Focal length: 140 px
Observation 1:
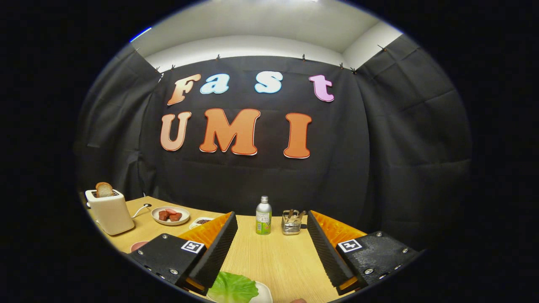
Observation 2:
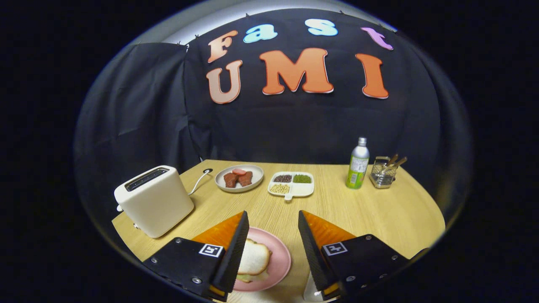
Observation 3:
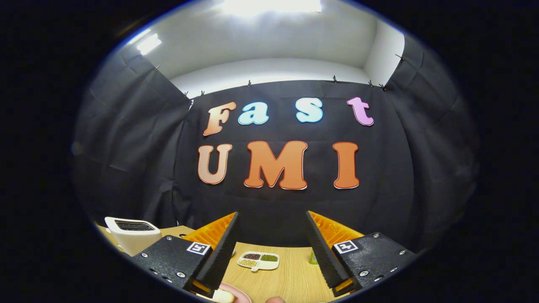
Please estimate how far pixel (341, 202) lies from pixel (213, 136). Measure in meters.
about 1.040 meters
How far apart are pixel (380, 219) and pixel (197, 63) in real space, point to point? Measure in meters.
about 3.018 meters
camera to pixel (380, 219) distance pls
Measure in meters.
about 0.561 meters
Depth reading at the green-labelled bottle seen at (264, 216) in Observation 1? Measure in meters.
about 0.477 meters
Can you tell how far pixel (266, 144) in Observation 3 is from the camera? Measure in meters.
about 0.873 meters
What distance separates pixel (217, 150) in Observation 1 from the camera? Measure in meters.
about 0.806 meters
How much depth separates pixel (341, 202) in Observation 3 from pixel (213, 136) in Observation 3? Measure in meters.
about 0.354 meters
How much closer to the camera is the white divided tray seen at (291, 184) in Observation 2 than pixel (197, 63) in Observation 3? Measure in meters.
0.985 meters
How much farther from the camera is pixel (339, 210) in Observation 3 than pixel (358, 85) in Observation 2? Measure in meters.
0.149 meters
